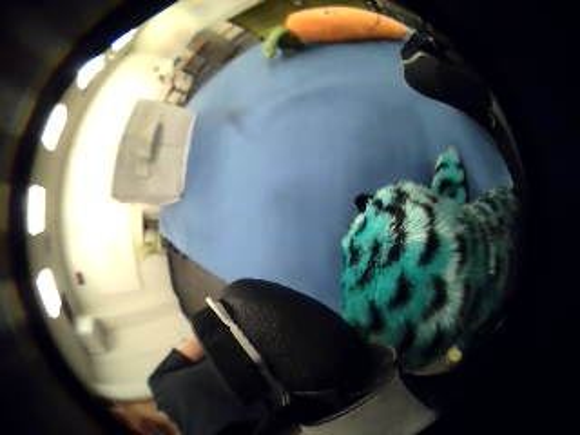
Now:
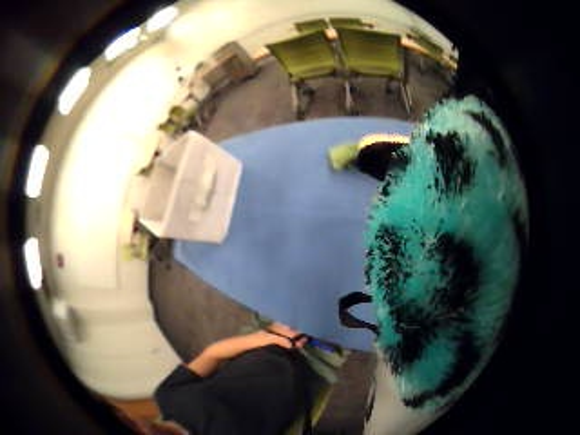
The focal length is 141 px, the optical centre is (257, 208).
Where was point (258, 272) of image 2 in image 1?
[210, 222]
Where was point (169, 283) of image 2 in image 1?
[188, 272]
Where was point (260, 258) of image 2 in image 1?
[210, 202]
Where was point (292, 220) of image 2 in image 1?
[235, 141]
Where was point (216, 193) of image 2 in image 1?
[164, 144]
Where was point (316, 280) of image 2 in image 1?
[269, 213]
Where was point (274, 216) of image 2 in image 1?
[219, 147]
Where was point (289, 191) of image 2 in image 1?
[231, 113]
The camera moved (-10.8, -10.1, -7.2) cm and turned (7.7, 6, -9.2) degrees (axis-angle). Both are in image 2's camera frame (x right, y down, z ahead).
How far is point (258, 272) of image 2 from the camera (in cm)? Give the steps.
In image 1: (210, 222)
Lens distortion: small
Without the rotation = (210, 222) rotated by (-7.7, -6, 9.2) degrees = (189, 233)
Shift in x = 189 − 258 = -69 px
Pixels from centre = 189 − 257 = -68 px
Depth = (focal length × move right − pixels from centre × move ahead) ÷ shift = (141 × (-10.8) − (-68) × (-7.2)) ÷ (-69) = (-1522.8 − 489.6) ÷ (-69) = -2012.4 ÷ (-69) = 29.2 cm
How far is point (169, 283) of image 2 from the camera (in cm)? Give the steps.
In image 1: (188, 272)
Lens distortion: too large to triangulate
Depth ≈ 186.8 cm
